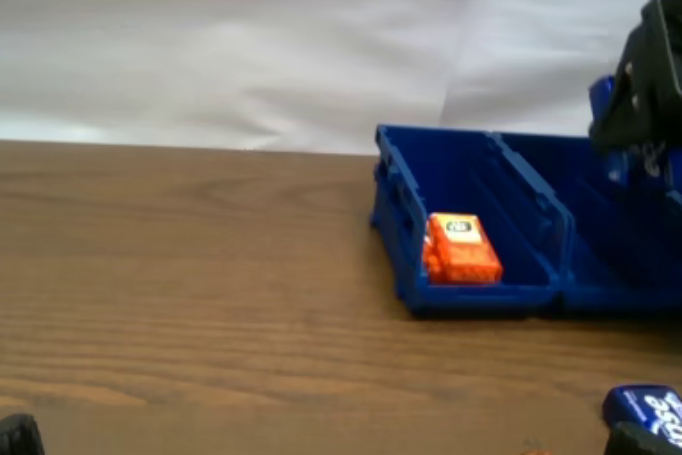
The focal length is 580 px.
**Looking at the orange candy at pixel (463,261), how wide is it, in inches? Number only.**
1.8

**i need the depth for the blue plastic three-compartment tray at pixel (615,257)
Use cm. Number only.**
46.2

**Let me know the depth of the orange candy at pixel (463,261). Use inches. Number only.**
15.1

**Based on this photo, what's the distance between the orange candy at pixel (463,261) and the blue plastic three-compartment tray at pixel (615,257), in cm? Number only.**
16.2

